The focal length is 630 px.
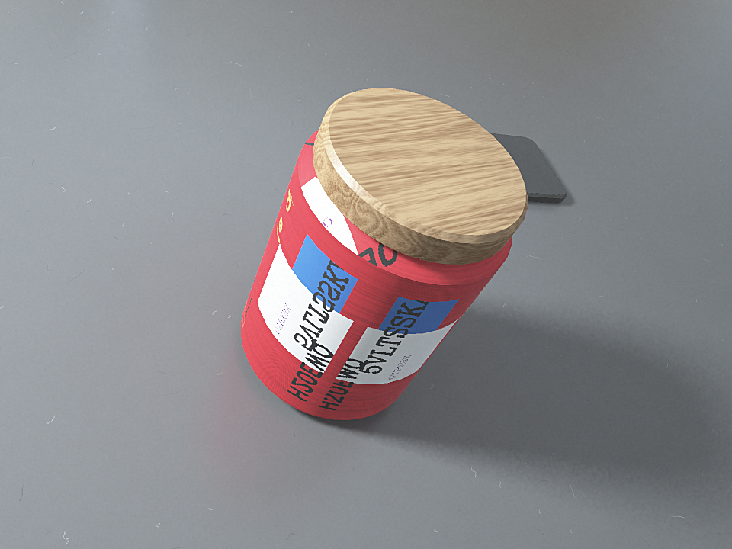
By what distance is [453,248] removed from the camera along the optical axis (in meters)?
0.211

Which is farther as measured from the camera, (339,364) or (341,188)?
(339,364)

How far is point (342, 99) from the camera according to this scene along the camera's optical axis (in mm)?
235

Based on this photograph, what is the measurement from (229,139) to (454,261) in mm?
228

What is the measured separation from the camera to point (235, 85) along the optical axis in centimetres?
43.5

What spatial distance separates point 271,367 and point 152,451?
0.059 meters

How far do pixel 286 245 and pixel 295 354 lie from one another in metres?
0.049

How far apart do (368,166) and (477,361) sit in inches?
6.77

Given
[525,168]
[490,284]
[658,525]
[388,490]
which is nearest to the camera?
[388,490]

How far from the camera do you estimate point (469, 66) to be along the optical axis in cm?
58.0

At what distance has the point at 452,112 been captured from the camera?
0.845 feet

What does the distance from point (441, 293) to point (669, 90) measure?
0.629 m

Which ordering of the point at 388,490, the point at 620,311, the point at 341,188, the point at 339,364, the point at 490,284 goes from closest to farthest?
the point at 341,188 < the point at 339,364 < the point at 388,490 < the point at 490,284 < the point at 620,311

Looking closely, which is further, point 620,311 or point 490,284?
point 620,311

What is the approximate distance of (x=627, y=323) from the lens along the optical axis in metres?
0.420

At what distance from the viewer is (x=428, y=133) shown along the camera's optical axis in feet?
0.790

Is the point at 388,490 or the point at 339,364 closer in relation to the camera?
the point at 339,364

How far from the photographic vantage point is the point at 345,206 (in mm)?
212

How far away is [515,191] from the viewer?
236 mm

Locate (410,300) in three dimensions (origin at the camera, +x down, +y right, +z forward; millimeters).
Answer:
(9, 16, 224)

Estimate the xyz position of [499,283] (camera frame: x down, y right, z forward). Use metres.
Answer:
(0.006, 0.085, 0.400)

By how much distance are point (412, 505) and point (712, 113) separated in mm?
646

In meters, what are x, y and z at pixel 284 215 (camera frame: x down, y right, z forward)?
(-0.023, -0.031, 0.243)
